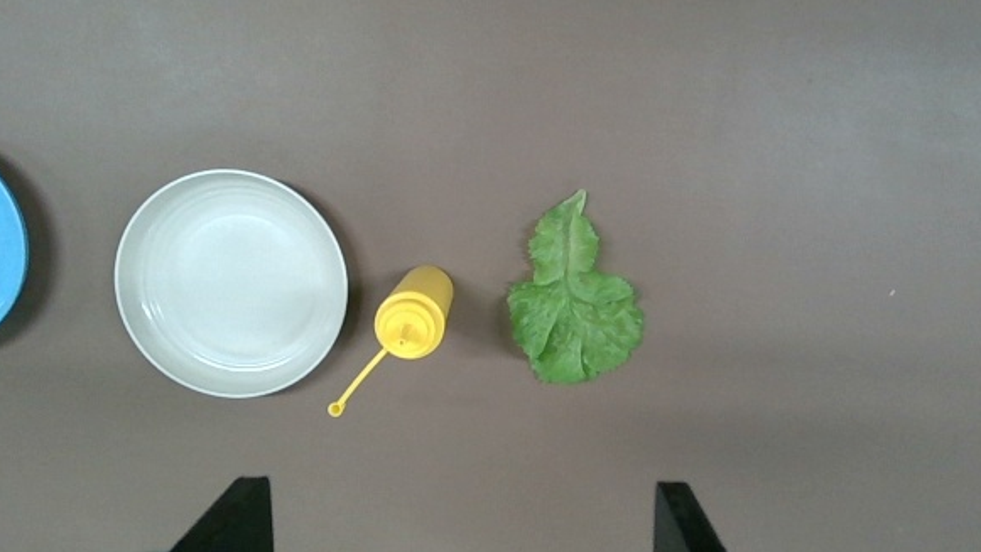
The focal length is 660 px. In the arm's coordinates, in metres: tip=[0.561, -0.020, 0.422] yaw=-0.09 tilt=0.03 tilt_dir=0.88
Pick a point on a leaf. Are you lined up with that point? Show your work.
Leaf: pixel (578, 319)
Going straight down, the gripper lands at: (489, 281)
Gap right in the image ≈ 0.078 m
Gap up in the image ≈ -0.034 m
Image right, in the arm's axes = (cos(yaw), sin(yaw)) = (cos(-0.09), sin(-0.09)) = (0.996, -0.090)
Image up, in the arm's axes = (-sin(yaw), cos(yaw)) = (0.090, 0.996)
Move = gap right * image right + gap up * image up = 0.078 * (0.996, -0.090) + (-0.034) * (0.090, 0.996) = (0.075, -0.041) m
Goal = tip + move = (0.561, -0.020) + (0.075, -0.041) = (0.636, -0.061) m
Distance to move = sqrt(0.075^2 + (-0.041)^2) = 0.085 m
Lined up (within 0.02 m)? 0.085 >= 0.02, so no
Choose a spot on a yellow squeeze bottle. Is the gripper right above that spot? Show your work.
Yellow squeeze bottle: pixel (412, 316)
Going straight down, the gripper lands at: (489, 281)
Gap right in the image ≈ -0.050 m
Gap up in the image ≈ -0.004 m
Image right, in the arm's axes = (cos(yaw), sin(yaw)) = (cos(-0.09), sin(-0.09)) = (0.996, -0.090)
Image up, in the arm's axes = (-sin(yaw), cos(yaw)) = (0.090, 0.996)
Move = gap right * image right + gap up * image up = -0.050 * (0.996, -0.090) + (-0.004) * (0.090, 0.996) = (-0.050, 0.001) m
Goal = tip + move = (0.561, -0.020) + (-0.050, 0.001) = (0.511, -0.019) m
Distance to move = sqrt((-0.050)^2 + 0.001^2) = 0.050 m
Lined up (within 0.02 m)? 0.050 >= 0.02, so no
